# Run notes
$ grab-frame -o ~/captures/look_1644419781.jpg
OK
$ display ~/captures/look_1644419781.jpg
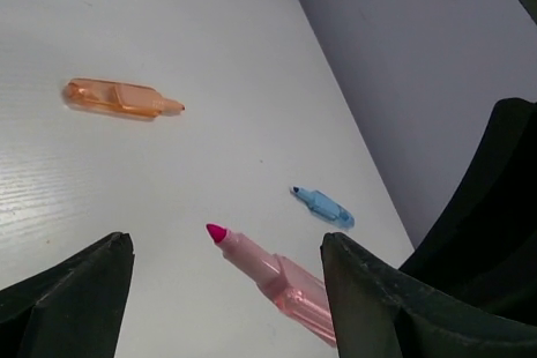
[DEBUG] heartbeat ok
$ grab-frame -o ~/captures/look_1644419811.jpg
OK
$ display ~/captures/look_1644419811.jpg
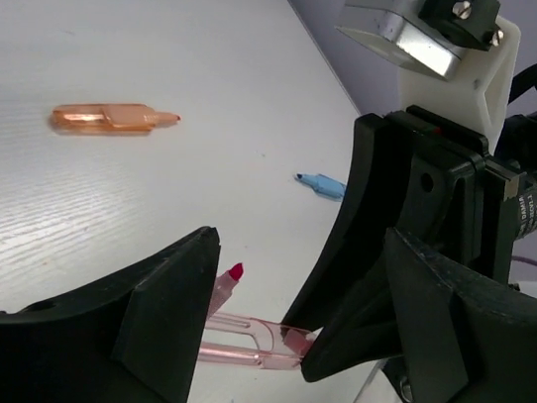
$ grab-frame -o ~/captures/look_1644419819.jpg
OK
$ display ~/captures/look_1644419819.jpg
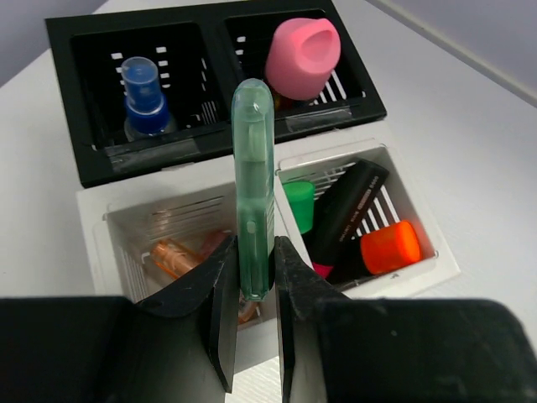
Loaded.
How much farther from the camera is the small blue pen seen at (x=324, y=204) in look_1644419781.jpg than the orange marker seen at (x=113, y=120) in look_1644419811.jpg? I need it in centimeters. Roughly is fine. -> 20cm
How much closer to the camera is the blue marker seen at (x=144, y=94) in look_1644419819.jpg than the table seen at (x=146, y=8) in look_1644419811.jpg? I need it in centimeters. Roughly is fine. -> 28cm
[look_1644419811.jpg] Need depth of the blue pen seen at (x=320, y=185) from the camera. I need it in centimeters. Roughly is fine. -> about 51cm
